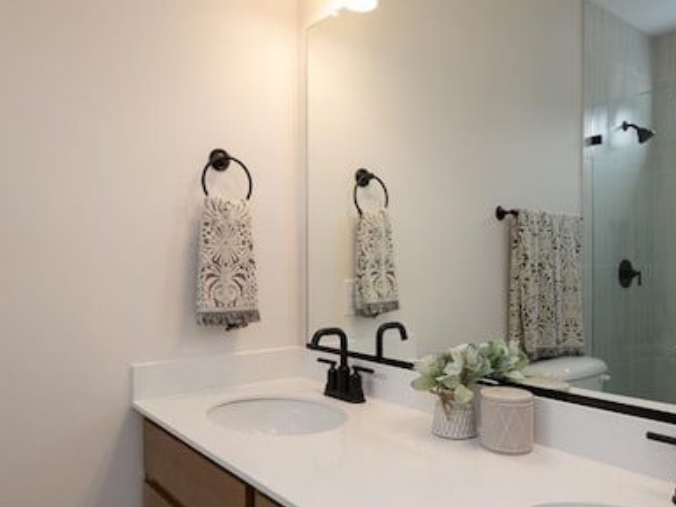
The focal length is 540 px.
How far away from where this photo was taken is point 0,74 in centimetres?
129

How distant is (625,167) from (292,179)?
1007 millimetres

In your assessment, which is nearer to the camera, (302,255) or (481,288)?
(481,288)

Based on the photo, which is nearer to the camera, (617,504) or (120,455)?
(617,504)

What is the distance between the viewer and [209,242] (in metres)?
1.51

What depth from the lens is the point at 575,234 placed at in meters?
1.16

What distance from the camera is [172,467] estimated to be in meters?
1.25

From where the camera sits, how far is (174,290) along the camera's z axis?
4.98 feet

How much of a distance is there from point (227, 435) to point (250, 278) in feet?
1.75

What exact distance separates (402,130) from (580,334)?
2.52 feet

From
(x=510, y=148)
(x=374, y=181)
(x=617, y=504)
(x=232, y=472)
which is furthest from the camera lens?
(x=374, y=181)

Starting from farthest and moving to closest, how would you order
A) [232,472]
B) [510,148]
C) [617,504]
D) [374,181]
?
[374,181] > [510,148] > [232,472] > [617,504]

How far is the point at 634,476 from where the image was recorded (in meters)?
0.94

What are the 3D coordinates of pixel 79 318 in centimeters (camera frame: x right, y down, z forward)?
(-66, 17, 136)

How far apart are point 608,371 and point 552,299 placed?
0.64 feet

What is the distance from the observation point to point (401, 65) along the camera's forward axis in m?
1.61

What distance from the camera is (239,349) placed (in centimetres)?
165

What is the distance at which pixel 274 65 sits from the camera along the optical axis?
1764 millimetres

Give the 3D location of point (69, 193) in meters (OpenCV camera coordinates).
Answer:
(-0.68, -0.15, 1.36)

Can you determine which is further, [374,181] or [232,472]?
[374,181]

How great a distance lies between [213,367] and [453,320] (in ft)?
2.34

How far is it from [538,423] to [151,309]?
1018 mm

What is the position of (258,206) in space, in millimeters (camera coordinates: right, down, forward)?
(-250, -146, 1706)
